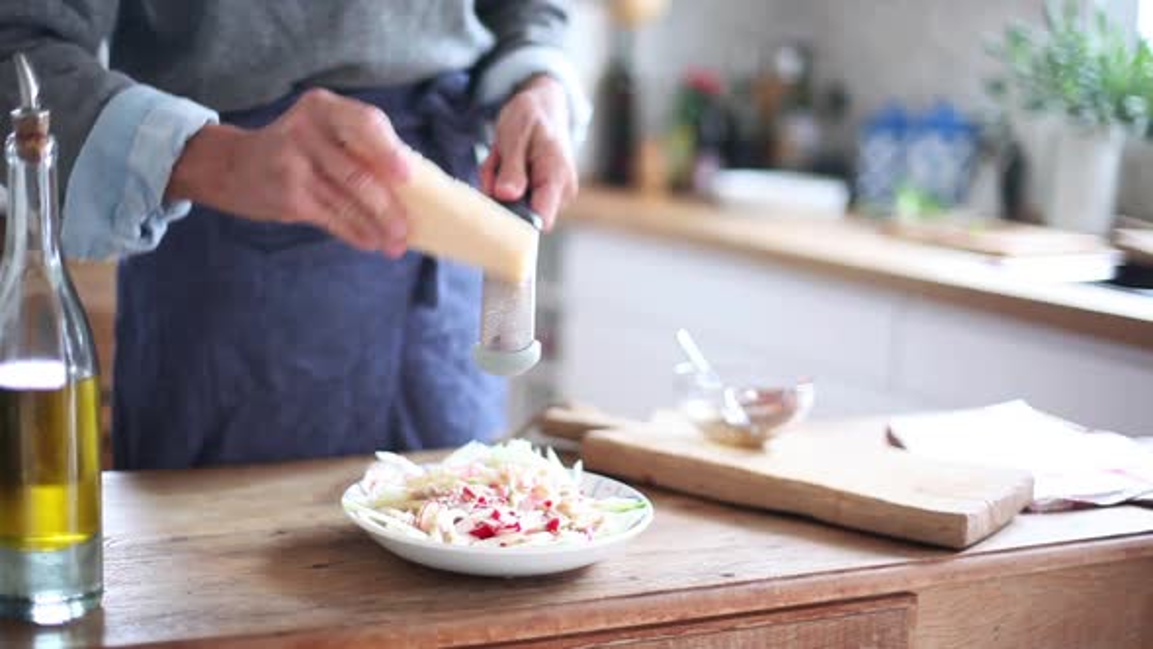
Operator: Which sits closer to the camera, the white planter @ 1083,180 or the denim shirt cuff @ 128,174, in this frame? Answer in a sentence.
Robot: Between the white planter @ 1083,180 and the denim shirt cuff @ 128,174, the one closer to the camera is the denim shirt cuff.
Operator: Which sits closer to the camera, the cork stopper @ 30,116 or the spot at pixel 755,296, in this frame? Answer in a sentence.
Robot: Between the cork stopper @ 30,116 and the spot at pixel 755,296, the one closer to the camera is the cork stopper @ 30,116.
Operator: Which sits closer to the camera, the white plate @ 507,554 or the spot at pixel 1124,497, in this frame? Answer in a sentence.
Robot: Between the white plate @ 507,554 and the spot at pixel 1124,497, the one closer to the camera is the white plate @ 507,554.
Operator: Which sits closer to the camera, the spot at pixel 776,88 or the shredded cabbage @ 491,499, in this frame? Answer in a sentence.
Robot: Between the spot at pixel 776,88 and the shredded cabbage @ 491,499, the one closer to the camera is the shredded cabbage @ 491,499.
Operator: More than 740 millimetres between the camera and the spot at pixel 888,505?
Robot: Yes
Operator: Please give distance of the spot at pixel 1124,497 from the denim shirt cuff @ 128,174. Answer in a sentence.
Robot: The spot at pixel 1124,497 and the denim shirt cuff @ 128,174 sit about 83.8 centimetres from each other.
